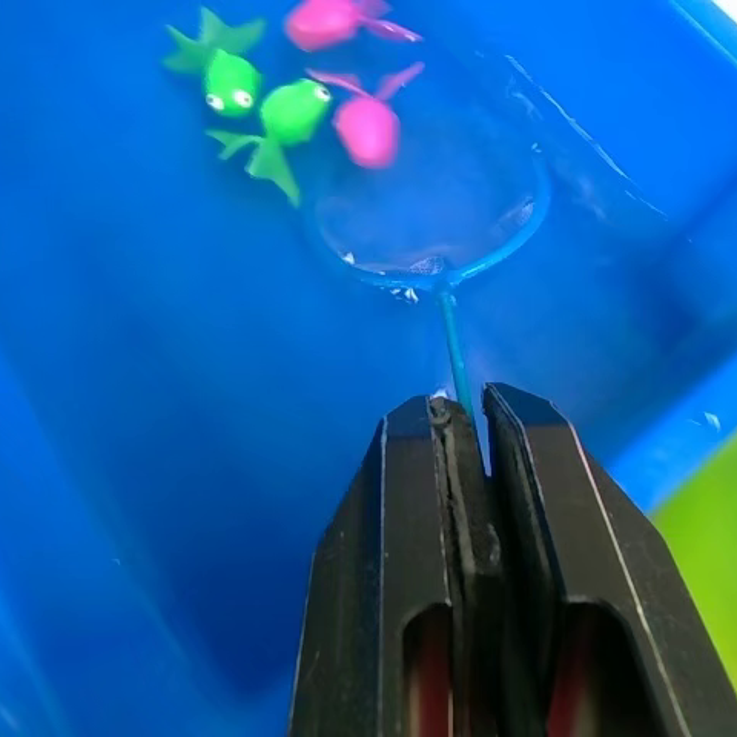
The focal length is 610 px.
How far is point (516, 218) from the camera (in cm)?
17.6
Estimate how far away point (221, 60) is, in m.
0.178
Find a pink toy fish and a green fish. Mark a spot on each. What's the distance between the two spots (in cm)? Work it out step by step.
Pink toy fish: pixel (321, 23), depth ≈ 18.6 cm
Green fish: pixel (294, 108), depth ≈ 17.2 cm
Offset across the image ≈ 3.3 cm
Depth offset = 18.6 - 17.2 = 1.4 cm
Distance = √(offset across the image² + depth offset²) = √(3.3² + 1.4²) = 3.6 cm
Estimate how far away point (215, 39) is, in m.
0.189
